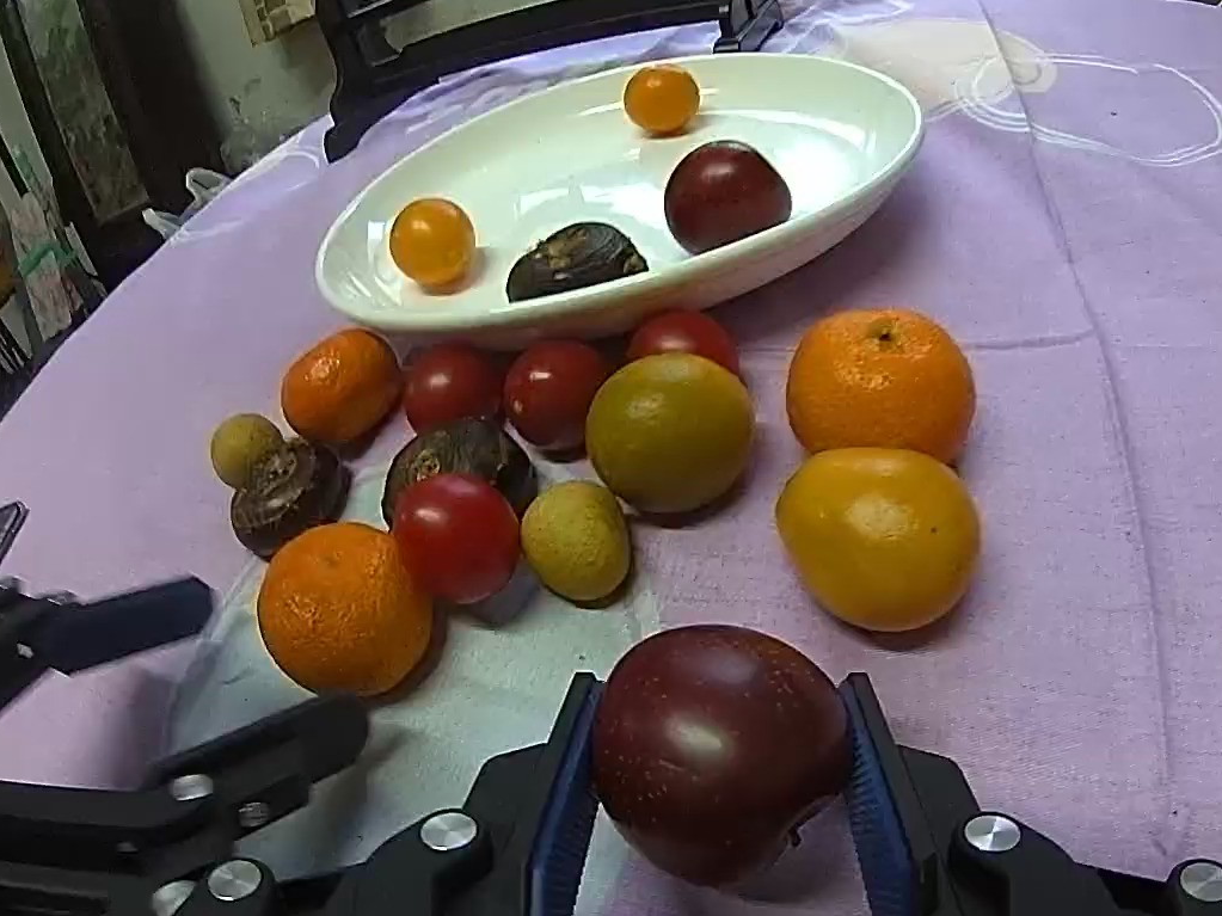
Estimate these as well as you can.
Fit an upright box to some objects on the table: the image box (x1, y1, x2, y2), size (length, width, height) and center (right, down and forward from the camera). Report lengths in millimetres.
yellow lemon: [775, 449, 981, 632], [38, 30, 30], [52, 20, 136] mm
red cherry tomato: [392, 473, 521, 604], [27, 20, 34], [-32, 23, 169] mm
small yellow-green fruit: [522, 480, 631, 604], [24, 21, 21], [-6, 21, 169] mm

